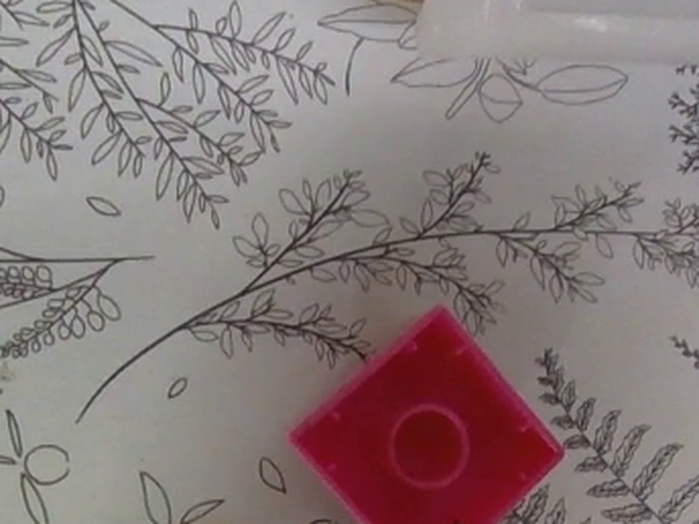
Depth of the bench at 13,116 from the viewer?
Its depth is about 0.142 metres.

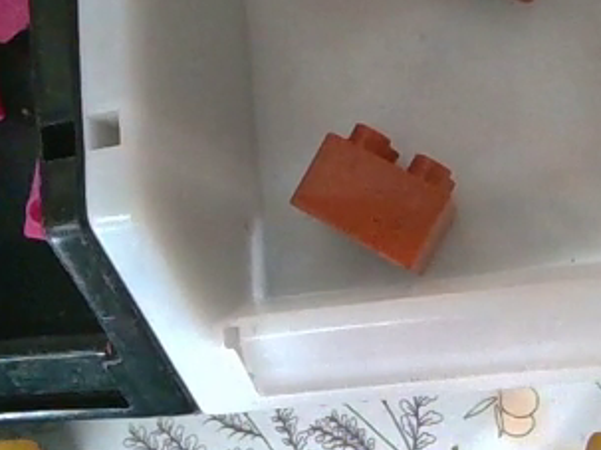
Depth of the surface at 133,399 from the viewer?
Its depth is about 0.182 metres.

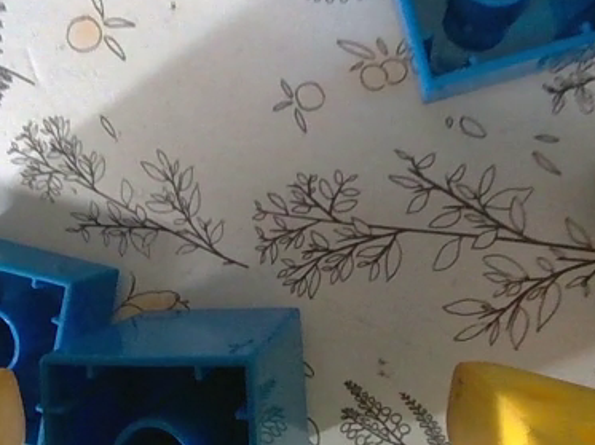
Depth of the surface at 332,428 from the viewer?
Its depth is about 0.124 metres.

